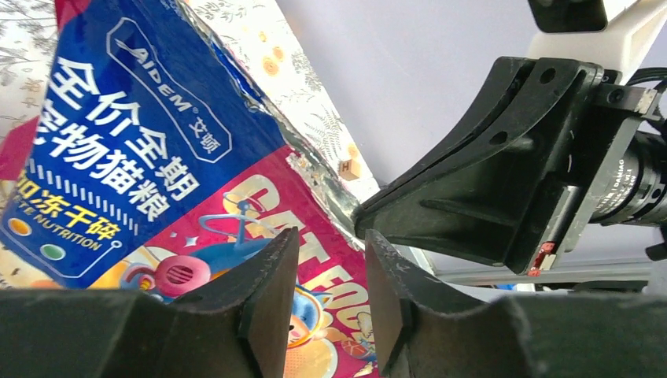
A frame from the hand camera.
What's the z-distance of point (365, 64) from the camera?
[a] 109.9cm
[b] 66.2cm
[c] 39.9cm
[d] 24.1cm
[b]
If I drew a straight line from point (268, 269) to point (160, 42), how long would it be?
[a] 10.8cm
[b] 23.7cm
[a]
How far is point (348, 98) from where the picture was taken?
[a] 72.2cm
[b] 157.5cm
[a]
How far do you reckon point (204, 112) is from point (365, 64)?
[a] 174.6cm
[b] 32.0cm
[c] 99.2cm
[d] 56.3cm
[d]
